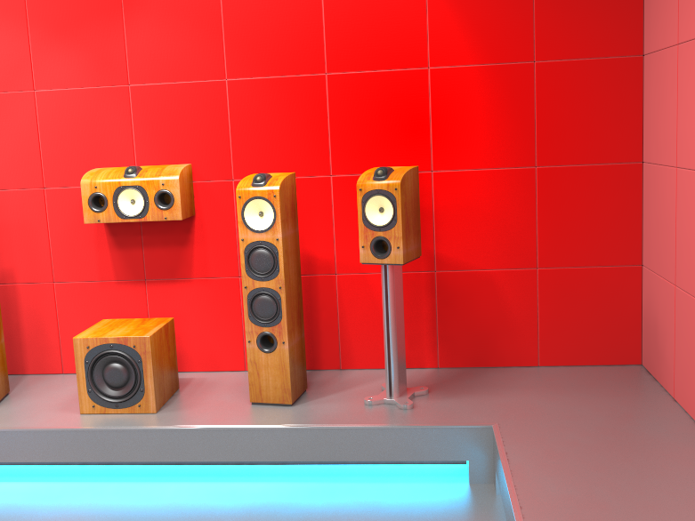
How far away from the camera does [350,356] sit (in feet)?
13.3

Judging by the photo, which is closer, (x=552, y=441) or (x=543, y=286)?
(x=552, y=441)

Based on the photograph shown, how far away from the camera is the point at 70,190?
406 cm

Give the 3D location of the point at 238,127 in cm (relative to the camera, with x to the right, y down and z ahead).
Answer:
(-55, -67, 392)

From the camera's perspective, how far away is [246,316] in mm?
3548

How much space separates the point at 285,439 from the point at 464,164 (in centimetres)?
157

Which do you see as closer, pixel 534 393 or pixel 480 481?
pixel 480 481

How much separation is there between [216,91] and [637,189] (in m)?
2.11

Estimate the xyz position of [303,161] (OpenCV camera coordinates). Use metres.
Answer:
(-0.22, -0.50, 3.92)

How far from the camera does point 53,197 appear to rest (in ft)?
13.4

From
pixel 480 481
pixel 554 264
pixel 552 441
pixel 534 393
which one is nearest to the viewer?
pixel 552 441

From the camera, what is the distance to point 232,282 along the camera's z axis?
406cm

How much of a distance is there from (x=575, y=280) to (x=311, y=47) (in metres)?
1.72

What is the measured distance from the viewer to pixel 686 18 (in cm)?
309

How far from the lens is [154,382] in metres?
3.54

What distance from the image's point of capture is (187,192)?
3886 mm

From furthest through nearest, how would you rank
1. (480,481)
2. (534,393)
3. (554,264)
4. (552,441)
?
1. (554,264)
2. (534,393)
3. (480,481)
4. (552,441)

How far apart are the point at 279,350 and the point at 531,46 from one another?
1853 millimetres

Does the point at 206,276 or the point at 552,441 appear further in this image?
the point at 206,276

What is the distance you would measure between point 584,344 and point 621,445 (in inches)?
39.8

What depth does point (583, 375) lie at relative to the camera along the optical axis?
12.5 feet

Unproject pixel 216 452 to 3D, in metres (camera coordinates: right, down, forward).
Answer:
(-0.56, 0.82, 3.37)

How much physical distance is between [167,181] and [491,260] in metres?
1.63
